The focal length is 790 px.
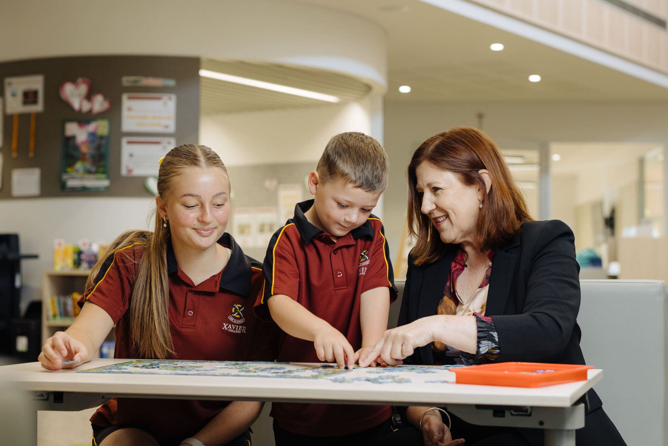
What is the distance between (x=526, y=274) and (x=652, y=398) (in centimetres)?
54

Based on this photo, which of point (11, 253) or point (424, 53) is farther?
point (424, 53)

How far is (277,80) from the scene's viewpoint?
22.7ft

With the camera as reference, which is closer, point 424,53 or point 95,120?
point 95,120

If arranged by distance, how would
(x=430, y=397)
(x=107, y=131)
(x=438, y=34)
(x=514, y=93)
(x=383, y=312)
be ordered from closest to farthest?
(x=430, y=397) < (x=383, y=312) < (x=107, y=131) < (x=438, y=34) < (x=514, y=93)

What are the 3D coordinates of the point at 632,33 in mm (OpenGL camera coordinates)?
(3245, 2052, -8499)

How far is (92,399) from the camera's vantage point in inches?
57.5

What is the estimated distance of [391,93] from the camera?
9.94 m

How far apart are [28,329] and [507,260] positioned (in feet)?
16.7

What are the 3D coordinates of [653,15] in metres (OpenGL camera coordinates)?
(3.62, 2.35, -8.85)

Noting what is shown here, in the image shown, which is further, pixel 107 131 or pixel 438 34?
pixel 438 34

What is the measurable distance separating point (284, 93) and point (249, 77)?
1.68ft

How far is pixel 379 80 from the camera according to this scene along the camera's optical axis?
23.4 feet

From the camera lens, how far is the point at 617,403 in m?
2.01

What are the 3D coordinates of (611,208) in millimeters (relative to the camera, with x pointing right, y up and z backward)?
(4040, 212, -11409)

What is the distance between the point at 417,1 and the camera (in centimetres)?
626

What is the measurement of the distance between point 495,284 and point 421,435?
38 cm

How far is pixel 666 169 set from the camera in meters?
10.3

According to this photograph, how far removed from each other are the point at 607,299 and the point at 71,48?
5.20m

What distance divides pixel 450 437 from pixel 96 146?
16.4 feet

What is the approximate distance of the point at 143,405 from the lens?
1779 mm

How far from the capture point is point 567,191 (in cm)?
1208

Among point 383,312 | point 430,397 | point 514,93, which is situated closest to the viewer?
point 430,397
